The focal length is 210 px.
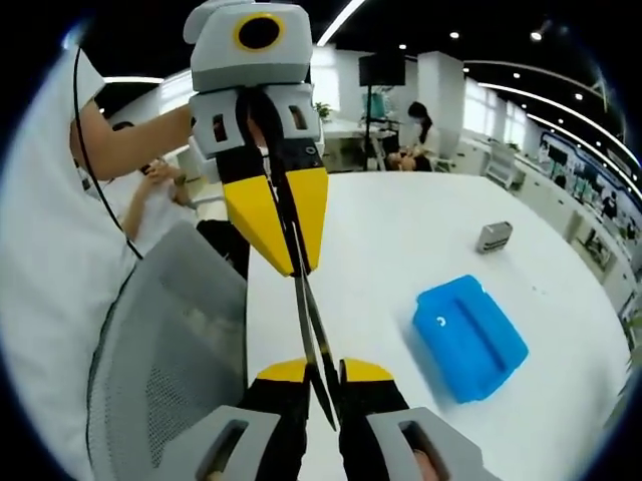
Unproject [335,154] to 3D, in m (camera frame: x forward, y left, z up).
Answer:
(2.671, -0.165, 1.387)

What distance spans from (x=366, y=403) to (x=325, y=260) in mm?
342

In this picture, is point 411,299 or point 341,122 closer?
point 411,299

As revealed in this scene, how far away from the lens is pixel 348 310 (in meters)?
0.313

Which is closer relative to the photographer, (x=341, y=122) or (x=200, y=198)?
(x=200, y=198)

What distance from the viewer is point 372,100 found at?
1422mm

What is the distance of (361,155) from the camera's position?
2.322m

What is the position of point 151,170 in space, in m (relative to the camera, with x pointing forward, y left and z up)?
(0.609, 0.707, 0.352)

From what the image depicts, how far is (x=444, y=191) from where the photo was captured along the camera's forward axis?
2.154ft

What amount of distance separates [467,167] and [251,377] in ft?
11.565

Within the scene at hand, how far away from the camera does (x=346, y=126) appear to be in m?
2.158

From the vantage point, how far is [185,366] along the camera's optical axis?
0.192 metres

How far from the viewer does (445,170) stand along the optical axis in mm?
1902

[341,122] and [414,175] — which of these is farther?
[341,122]

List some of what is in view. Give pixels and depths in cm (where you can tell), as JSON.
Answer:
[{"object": "container", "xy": [492, 351], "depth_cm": 22.4}, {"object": "small metal block", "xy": [494, 237], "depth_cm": 36.5}, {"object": "tweezers", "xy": [309, 321]}, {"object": "table", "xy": [401, 230], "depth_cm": 46.9}]

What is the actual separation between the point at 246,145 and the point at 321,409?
10.36 inches

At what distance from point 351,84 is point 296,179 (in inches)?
180.30

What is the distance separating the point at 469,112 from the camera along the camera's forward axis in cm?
321.9
